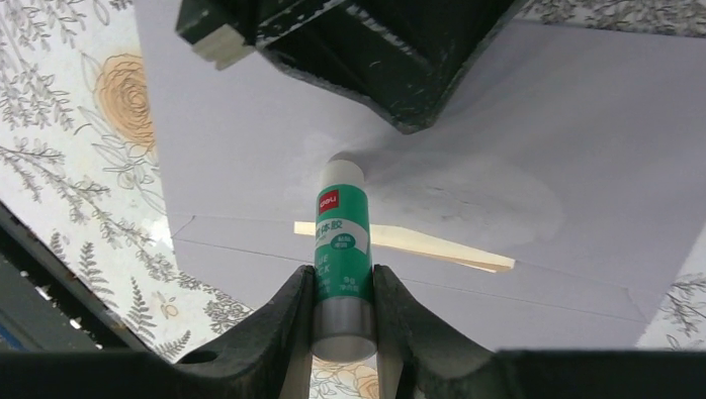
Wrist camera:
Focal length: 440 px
Distance from camera to point (480, 324) minus distance to point (359, 239): what is it? Round it. -> ~0.06 m
Give the depth of point (267, 327) relative to the camera. Round it. -> ~0.09 m
Range to point (684, 154)? Round it. -> ~0.15 m
If I'm looking through this camera, how far away is point (120, 15)? Round it. -> ~0.17 m
Guess how far point (560, 175) is from the lens. Round it. -> ~0.16 m
Are the camera and point (680, 152) separated by more than 0.08 m? Return a boolean. -> true
